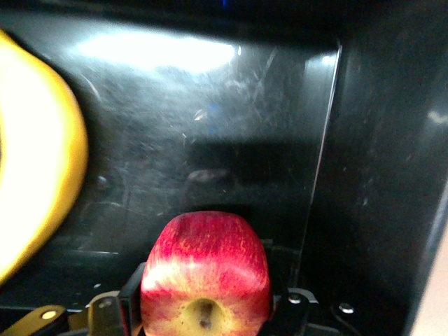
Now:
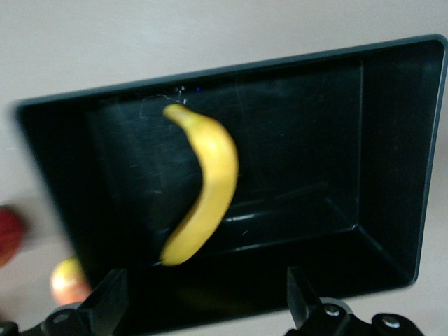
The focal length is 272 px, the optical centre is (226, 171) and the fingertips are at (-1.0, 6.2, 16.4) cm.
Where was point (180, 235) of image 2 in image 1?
out of view
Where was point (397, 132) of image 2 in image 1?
[372, 171]
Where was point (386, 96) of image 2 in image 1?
[364, 102]
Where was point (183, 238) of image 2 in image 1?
out of view
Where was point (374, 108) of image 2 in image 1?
[344, 124]
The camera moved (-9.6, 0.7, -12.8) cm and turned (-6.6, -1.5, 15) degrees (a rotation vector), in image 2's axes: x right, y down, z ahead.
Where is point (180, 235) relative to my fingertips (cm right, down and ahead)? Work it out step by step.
In image 1: out of view, so can't triangulate
Estimated depth: about 30.6 cm
Right of the camera = (x - centre x) * depth / focal length = (180 - 226) * 30.6 / 272 = -5.2 cm
Down from the camera = (y - centre y) * depth / focal length = (235 - 171) * 30.6 / 272 = 7.2 cm
From the fingertips = (right, down, depth) - fingertips = (-5.2, 7.2, 30.6) - (-1.0, 6.2, 16.4) = (-4.2, 1.0, 14.2) cm
Between the fingers? no
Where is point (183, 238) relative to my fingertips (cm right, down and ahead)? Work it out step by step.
In image 1: out of view, so can't triangulate
Estimated depth: about 30.6 cm
Right of the camera = (x - centre x) * depth / focal length = (183 - 226) * 30.6 / 272 = -4.8 cm
Down from the camera = (y - centre y) * depth / focal length = (238 - 171) * 30.6 / 272 = 7.5 cm
From the fingertips = (right, down, depth) - fingertips = (-4.8, 7.5, 30.6) - (-1.0, 6.2, 16.4) = (-3.8, 1.3, 14.2) cm
Between the fingers? no
